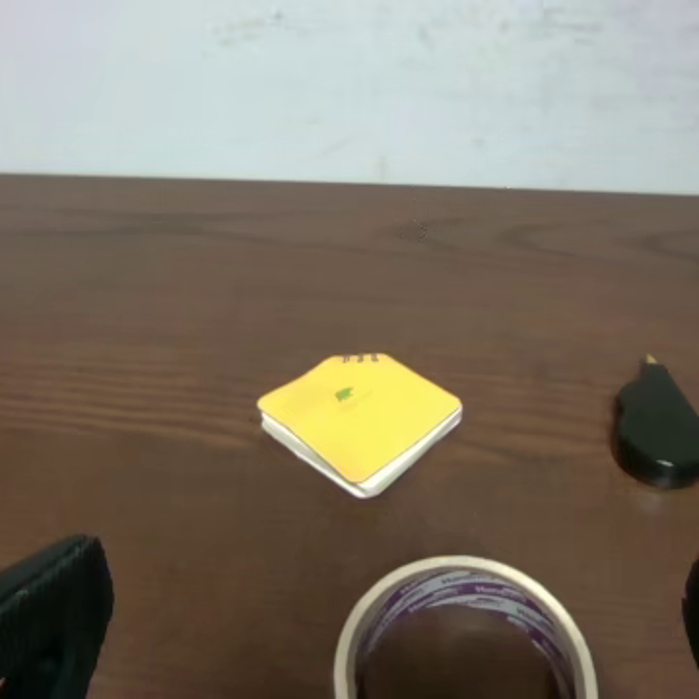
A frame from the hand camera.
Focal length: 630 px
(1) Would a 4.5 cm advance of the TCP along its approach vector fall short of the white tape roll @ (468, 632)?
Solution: yes
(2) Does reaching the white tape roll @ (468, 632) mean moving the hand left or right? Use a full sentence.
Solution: The lateral correction needed for the white tape roll @ (468, 632) is to the right.
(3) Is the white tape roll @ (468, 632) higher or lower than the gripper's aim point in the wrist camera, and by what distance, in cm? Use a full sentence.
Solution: Relative to where the jaws point in the wrist view, the white tape roll @ (468, 632) is 14.1 cm down.
